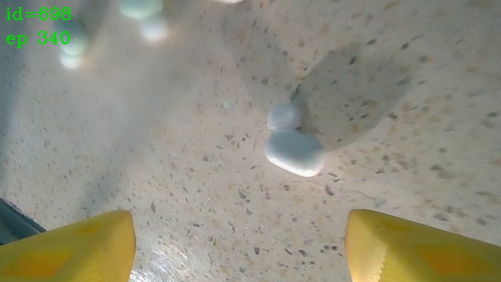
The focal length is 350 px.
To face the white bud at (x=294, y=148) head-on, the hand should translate 0.7 inches right and 0.1 inches up.
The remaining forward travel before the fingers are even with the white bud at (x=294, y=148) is 1.2 inches.
